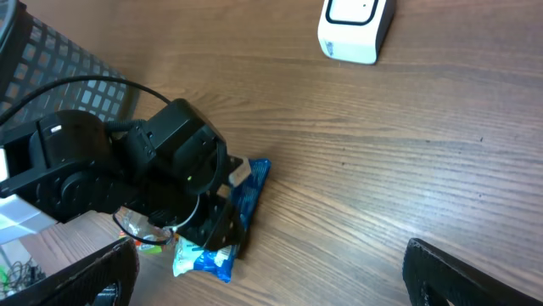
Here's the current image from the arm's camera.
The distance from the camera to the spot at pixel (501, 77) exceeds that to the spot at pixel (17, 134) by 12 cm.
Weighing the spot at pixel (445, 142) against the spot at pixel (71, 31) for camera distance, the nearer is the spot at pixel (445, 142).
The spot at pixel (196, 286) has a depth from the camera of 47 cm.
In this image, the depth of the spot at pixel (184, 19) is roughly 69 cm.
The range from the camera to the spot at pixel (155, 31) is 74 cm.
